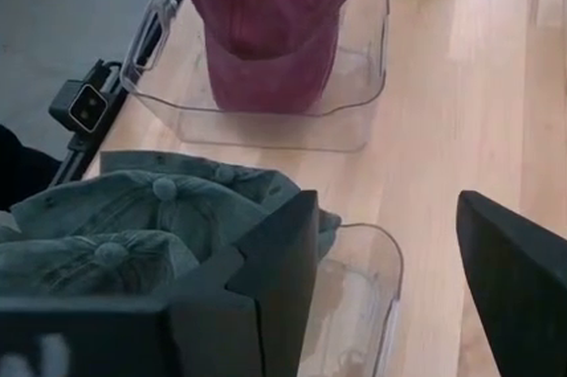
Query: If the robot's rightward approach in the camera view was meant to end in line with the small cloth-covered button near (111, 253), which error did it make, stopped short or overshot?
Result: overshot
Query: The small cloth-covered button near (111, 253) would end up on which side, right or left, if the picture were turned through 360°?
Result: left
